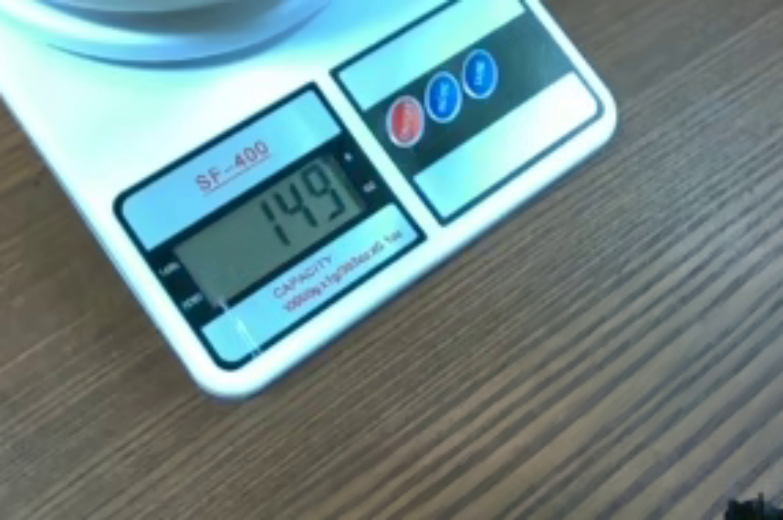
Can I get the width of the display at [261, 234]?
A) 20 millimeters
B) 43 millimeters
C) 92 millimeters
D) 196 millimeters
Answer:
A)
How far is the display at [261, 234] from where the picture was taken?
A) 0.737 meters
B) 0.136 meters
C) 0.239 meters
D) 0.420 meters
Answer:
C)
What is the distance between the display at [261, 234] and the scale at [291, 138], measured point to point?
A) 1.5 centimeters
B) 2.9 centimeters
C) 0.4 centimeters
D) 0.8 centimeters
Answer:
B)
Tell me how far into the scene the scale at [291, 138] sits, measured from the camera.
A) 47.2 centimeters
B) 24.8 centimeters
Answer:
B)
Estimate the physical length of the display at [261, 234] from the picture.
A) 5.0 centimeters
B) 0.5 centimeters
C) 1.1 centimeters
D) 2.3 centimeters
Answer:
A)
